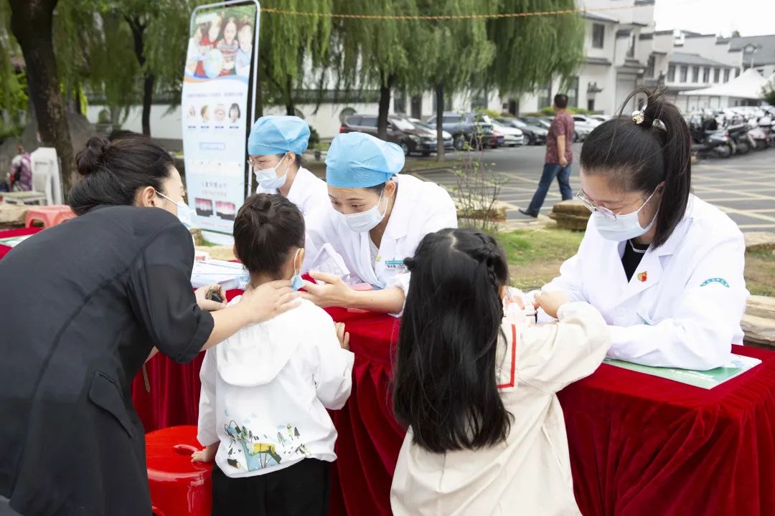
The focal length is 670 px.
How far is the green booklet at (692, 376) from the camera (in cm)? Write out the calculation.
Endpoints: (606, 364), (758, 359)
Real span ≈ 35.2 cm
Apparent span = sqrt((758 - 606)^2 + (364 - 359)^2) = 152 px
Depth = focal length * real span / apparent span = 670 * 35.2 / 152 = 155.2 cm
